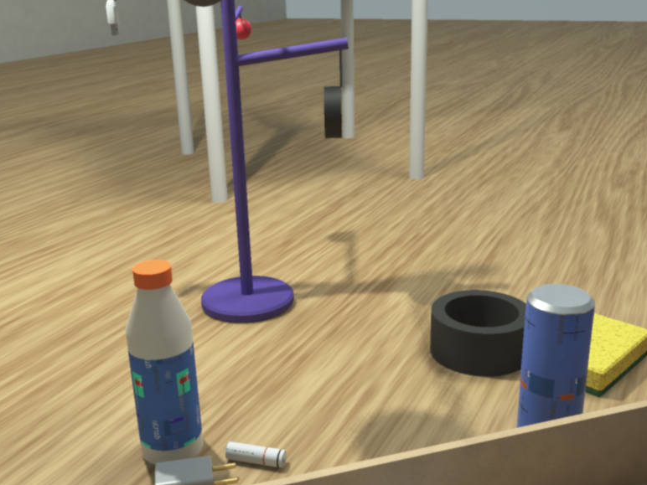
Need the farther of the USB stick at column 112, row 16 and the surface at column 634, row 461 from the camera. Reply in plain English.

The USB stick at column 112, row 16 sits farther back.

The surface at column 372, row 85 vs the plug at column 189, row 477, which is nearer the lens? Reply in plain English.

The plug at column 189, row 477 is closest.

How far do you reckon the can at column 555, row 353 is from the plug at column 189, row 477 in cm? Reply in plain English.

~30.4 centimeters

